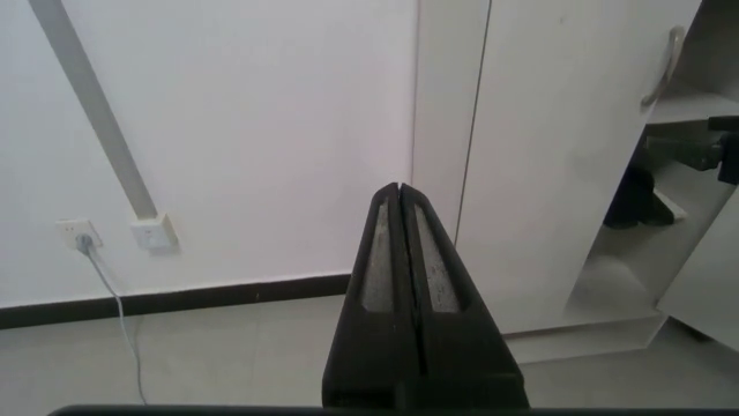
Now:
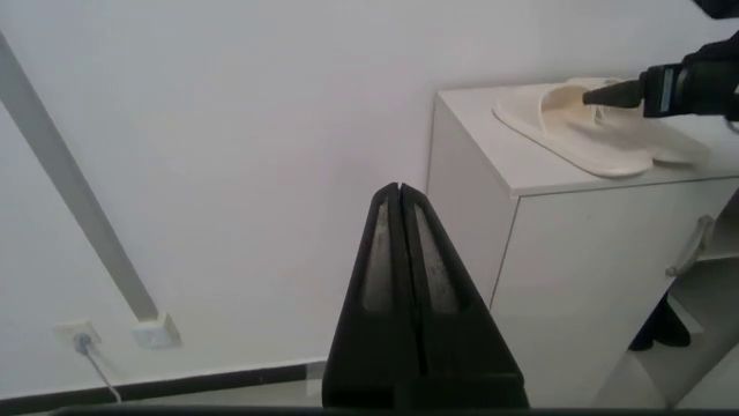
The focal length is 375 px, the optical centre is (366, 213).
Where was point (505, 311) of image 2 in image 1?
[486, 135]
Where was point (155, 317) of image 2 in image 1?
[154, 216]
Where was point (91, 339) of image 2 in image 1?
[93, 241]
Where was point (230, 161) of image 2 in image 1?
[227, 38]
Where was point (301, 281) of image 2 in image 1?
[297, 180]
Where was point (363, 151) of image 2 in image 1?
[352, 33]
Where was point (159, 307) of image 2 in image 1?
[158, 207]
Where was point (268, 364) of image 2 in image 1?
[265, 280]
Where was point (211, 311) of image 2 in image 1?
[210, 212]
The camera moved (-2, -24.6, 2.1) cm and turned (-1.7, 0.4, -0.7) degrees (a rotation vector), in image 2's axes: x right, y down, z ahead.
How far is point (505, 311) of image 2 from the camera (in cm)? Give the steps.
Same point in image 1: (486, 135)
Lens distortion: small
Without the rotation = (486, 135) rotated by (1.7, -0.4, 0.7) degrees = (485, 125)
Shift in y = 125 - 311 = -186 px
Pixels from centre = 125 - 213 = -88 px
Depth = (focal length × move down - pixels from centre × move ahead) / shift = (375 × (-24.6) - (-88) × 2.1) / (-186) = (-9225 - (-184.8)) / (-186) = -9040.2 / (-186) = 48.6 cm
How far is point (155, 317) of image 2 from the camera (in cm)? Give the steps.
Same point in image 1: (154, 216)
Lens distortion: small
Without the rotation = (154, 216) rotated by (1.7, -0.4, 0.7) degrees = (151, 202)
Shift in y = 202 - 317 = -115 px
Pixels from centre = 202 - 213 = -11 px
Depth = (focal length × move down - pixels from centre × move ahead) / shift = (375 × (-24.6) - (-11) × 2.1) / (-115) = (-9225 - (-23.1)) / (-115) = -9201.9 / (-115) = 80.0 cm
